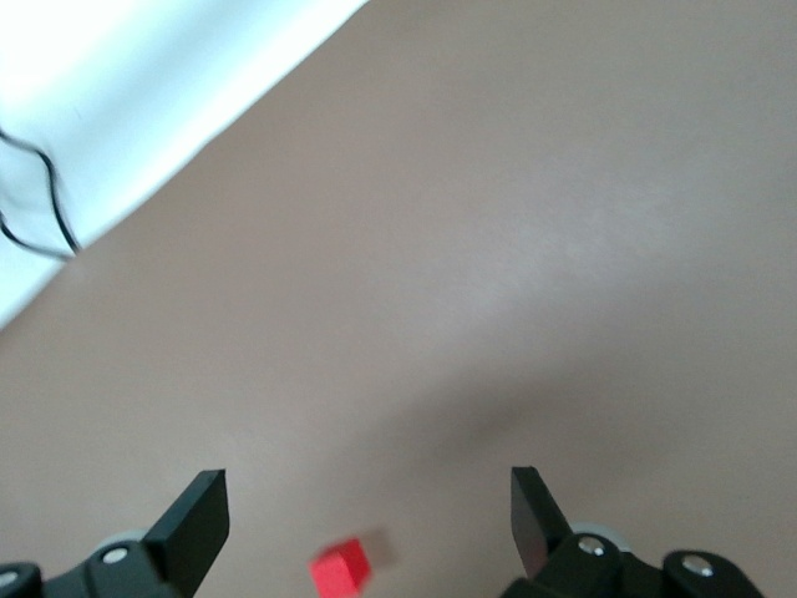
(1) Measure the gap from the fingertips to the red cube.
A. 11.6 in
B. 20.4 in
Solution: A. 11.6 in
